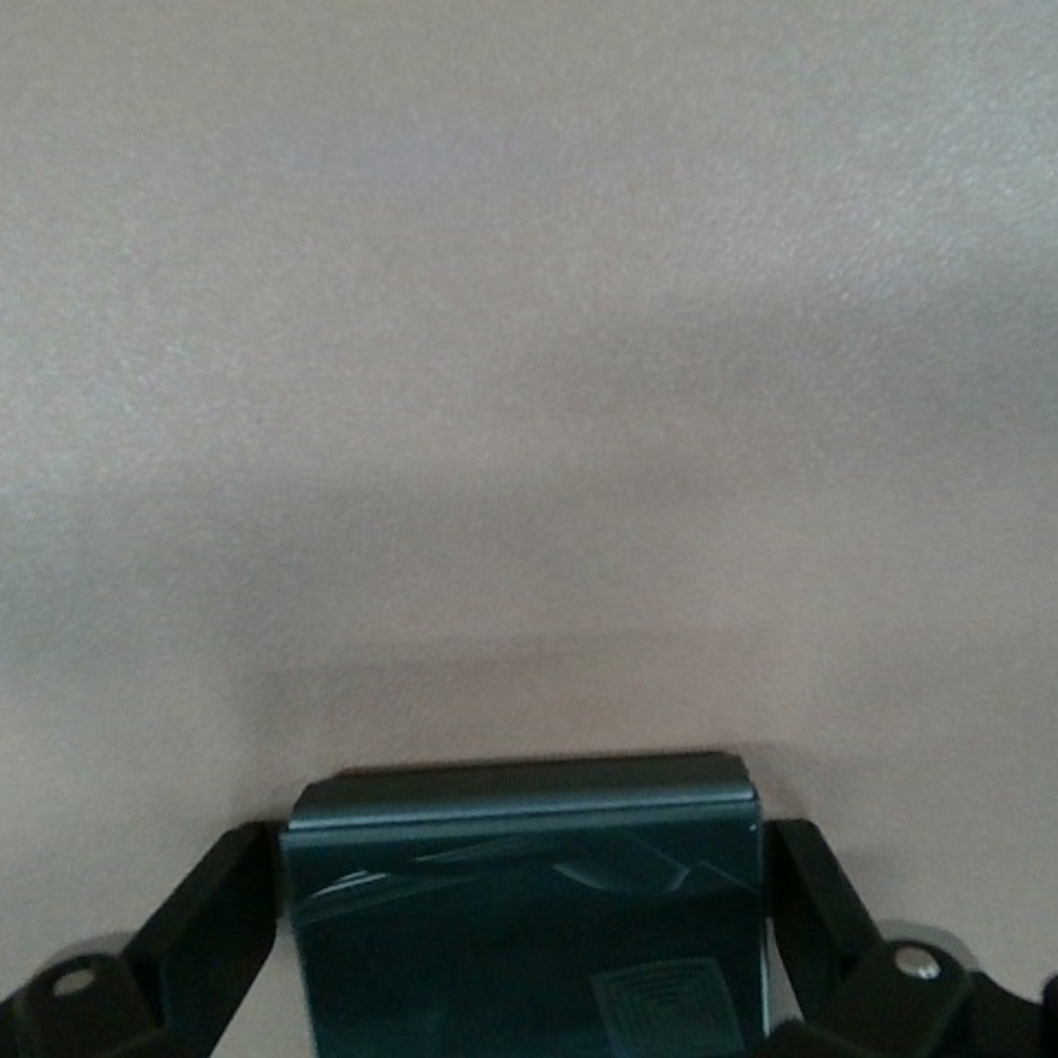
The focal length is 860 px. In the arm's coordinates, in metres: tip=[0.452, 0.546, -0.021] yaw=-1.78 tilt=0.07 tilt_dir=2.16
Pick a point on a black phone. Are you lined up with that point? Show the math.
Black phone: pixel (530, 893)
Spot straight below the gripper: (522, 842)
Offset right in the picture ≈ 0.005 m
Offset up in the picture ≈ 0.012 m, after correcting for the viewing angle (in raw pixels, the point is below the landing spot)
Picture right, in the arm's axes = (cos(yaw), sin(yaw)) = (cos(-1.78), sin(-1.78)) = (-0.208, -0.978)
Picture up, in the arm's axes = (-sin(yaw), cos(yaw)) = (0.978, -0.208)
Move = offset right * picture right + offset up * picture up = 0.005 * (-0.208, -0.978) + 0.012 * (0.978, -0.208) = (0.011, -0.007) m
Target = tip + move = (0.452, 0.546) + (0.011, -0.007) = (0.463, 0.539) m
Distance to move = sqrt(0.011^2 + (-0.007)^2) = 0.013 m
Lined up (within 0.02 m)? 0.013 < 0.02, so yes
